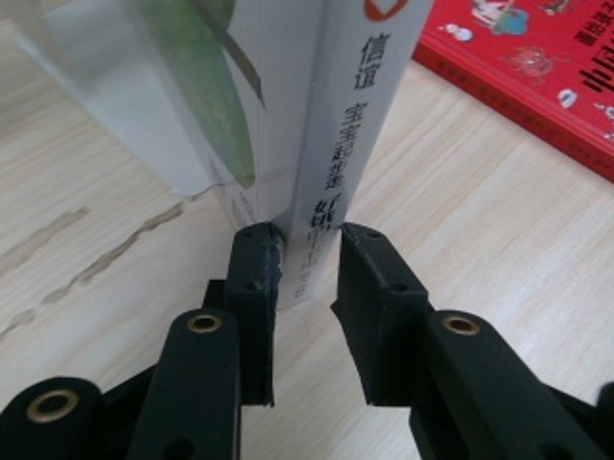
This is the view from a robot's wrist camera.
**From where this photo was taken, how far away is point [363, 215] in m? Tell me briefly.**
Seen from the camera, point [363, 215] lies at a depth of 0.173 m.

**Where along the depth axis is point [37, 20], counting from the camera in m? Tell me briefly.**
The range from the camera to point [37, 20] is 0.200 m.

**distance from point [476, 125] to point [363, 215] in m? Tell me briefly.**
Going straight from point [476, 125] to point [363, 215] covers 0.077 m.

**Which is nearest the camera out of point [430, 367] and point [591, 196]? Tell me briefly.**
Comparing point [430, 367] with point [591, 196], the nearer to the camera is point [430, 367].

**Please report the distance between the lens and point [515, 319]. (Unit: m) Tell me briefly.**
The distance between the lens and point [515, 319] is 0.161 m.

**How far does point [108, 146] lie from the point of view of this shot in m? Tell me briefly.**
The estimated depth of point [108, 146] from the camera is 0.172 m.

